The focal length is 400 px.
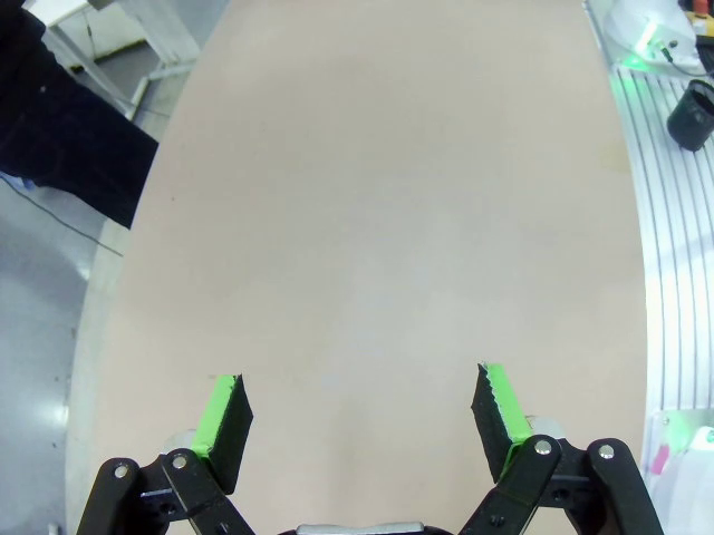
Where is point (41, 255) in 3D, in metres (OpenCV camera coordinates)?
(-1.572, -0.088, 1.590)

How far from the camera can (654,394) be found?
0.429m

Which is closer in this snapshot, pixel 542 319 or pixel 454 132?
pixel 542 319

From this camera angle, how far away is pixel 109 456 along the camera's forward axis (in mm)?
384

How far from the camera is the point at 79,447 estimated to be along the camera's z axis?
1.324 m

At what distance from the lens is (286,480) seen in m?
0.347

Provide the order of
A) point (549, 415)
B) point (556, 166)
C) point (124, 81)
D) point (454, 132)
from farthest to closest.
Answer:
point (124, 81) > point (454, 132) > point (556, 166) > point (549, 415)

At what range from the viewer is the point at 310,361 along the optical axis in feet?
1.240

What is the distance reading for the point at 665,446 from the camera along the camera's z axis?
0.387 metres

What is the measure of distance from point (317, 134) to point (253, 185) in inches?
3.76

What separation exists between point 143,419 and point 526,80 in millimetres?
599

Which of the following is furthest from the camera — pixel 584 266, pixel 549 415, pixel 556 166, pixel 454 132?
pixel 454 132

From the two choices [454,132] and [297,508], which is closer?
[297,508]

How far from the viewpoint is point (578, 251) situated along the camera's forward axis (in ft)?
1.170

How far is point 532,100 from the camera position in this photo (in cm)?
41.6

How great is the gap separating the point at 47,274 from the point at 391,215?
192.6 centimetres

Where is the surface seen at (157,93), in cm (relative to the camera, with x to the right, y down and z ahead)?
(-100.2, -91.0, 173.2)

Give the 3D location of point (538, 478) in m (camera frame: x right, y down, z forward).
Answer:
(0.041, 0.047, 0.078)

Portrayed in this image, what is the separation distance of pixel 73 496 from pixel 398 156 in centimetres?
189.8

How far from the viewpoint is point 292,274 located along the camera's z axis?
16.07 inches

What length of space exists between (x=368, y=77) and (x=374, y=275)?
0.260 m

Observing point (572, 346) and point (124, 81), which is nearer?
point (572, 346)

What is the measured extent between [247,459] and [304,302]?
0.552 ft
